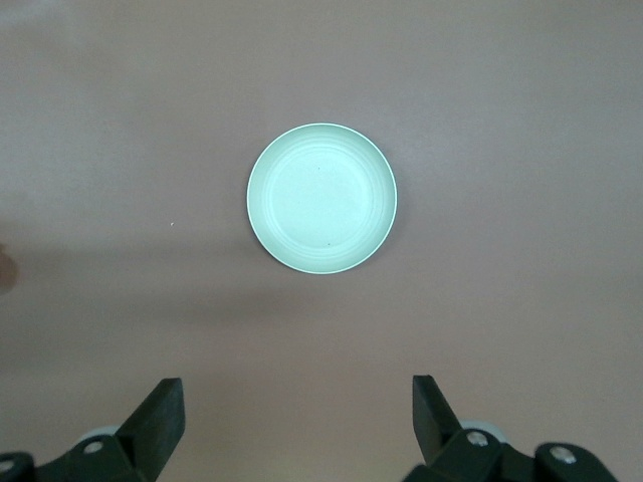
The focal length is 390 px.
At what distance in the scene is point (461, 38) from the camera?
22.35 inches

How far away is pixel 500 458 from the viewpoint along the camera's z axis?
0.098m

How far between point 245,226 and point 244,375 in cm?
24.8

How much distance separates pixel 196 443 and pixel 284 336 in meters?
0.247

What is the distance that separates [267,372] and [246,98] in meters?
0.435

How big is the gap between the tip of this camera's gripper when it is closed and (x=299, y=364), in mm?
498

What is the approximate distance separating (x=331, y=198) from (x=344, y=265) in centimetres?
10.5

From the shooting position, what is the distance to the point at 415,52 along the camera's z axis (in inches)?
22.48

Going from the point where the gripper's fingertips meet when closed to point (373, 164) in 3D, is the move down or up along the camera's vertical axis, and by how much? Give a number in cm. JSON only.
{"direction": "up", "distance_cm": 17.8}

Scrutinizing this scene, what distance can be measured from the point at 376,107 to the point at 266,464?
61.7 centimetres

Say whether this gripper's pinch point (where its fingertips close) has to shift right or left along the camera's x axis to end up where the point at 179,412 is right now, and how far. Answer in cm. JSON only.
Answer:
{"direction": "left", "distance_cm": 4.4}

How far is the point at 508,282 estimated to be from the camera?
2.030 ft

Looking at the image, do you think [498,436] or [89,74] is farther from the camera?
[498,436]

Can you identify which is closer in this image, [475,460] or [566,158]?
[475,460]

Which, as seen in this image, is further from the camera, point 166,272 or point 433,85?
point 166,272

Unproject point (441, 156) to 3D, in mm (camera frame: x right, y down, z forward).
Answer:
(179, -132, 592)

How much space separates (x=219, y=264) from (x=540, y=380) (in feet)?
1.839

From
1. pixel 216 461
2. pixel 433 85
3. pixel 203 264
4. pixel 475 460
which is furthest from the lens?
pixel 216 461

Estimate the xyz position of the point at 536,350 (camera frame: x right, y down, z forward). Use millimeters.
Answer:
(349, 178, 635)

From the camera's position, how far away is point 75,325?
0.634 metres

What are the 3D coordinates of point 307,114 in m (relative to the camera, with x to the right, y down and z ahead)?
(-0.024, -0.192, 0.584)

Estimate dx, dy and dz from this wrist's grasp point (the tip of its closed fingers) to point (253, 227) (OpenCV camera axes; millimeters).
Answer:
(-96, -83, 427)

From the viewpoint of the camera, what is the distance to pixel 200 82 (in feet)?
1.898

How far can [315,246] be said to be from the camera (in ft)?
1.999

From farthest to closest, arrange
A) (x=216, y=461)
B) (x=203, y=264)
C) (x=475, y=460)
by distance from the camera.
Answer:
(x=216, y=461), (x=203, y=264), (x=475, y=460)

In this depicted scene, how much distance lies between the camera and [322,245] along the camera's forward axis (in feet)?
1.999

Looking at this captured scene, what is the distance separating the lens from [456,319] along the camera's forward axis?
628 millimetres
